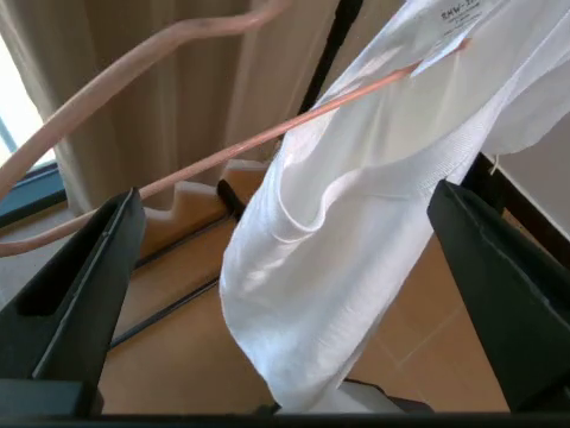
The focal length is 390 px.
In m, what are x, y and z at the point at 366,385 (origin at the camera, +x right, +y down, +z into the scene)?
(0.181, 0.386, 0.878)

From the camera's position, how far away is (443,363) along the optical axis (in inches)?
47.43

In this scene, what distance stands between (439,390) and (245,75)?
103.2cm

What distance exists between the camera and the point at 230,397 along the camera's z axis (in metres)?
1.002

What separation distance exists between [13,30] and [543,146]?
5.079 feet

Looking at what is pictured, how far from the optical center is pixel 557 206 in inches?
56.95

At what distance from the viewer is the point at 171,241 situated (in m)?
1.166

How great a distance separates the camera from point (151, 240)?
1.158 meters

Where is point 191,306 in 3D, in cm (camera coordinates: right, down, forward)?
(-26.9, 26.4, 109.2)

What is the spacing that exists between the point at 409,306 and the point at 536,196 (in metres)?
0.679

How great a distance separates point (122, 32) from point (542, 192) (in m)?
1.492

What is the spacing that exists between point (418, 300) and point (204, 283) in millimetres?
698

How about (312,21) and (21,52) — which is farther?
(312,21)

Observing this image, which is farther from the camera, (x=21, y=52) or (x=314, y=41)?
(x=314, y=41)

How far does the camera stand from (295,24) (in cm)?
79.4

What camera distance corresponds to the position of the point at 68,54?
57.6 cm

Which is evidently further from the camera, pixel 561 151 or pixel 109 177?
pixel 561 151

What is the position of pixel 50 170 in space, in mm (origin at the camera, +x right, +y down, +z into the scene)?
(-718, -133, 1131)

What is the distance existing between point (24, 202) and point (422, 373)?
1.271m

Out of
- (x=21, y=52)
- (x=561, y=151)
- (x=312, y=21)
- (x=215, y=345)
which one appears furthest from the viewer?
(x=561, y=151)

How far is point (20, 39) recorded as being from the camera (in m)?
0.500

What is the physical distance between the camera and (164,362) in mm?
1003

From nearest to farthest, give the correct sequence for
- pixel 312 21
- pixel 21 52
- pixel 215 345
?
pixel 21 52
pixel 312 21
pixel 215 345
